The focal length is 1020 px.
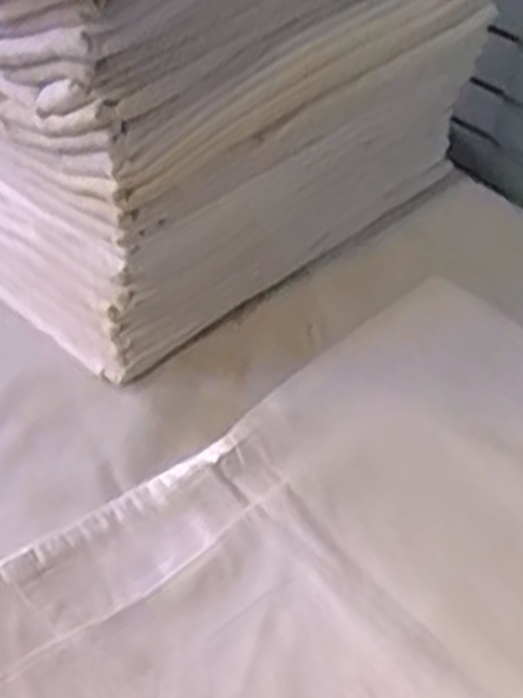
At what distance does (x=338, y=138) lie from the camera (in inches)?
22.41

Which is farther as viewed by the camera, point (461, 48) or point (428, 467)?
point (461, 48)

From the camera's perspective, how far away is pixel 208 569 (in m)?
0.451

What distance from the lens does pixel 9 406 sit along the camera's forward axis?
0.533m

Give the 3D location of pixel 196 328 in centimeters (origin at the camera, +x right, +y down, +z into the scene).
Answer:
(-3.6, -1.1, 55.8)

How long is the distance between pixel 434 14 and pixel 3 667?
0.408 metres

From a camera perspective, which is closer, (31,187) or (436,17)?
(31,187)

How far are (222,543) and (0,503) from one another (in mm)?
112

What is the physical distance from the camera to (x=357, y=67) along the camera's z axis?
54.8 cm

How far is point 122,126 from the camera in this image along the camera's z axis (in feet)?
1.494

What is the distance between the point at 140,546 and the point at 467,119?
394 mm

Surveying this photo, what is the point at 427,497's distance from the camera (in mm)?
485

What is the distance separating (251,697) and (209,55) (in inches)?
11.34

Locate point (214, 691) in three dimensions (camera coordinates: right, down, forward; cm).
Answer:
(-1.9, 13.8, 41.1)

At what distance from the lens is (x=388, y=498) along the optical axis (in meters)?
0.484

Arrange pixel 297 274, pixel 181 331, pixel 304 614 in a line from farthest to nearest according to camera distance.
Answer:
pixel 297 274 → pixel 181 331 → pixel 304 614

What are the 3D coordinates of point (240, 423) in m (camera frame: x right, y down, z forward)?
(-0.011, 0.037, 0.513)

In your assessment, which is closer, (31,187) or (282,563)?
(282,563)

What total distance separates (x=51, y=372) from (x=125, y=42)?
0.619 ft

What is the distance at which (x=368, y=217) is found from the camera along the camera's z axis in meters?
0.636

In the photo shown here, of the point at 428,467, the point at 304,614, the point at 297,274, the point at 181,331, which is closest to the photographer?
the point at 304,614

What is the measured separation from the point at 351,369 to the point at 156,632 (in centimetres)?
18.6

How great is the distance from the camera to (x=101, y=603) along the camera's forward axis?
42.9 centimetres
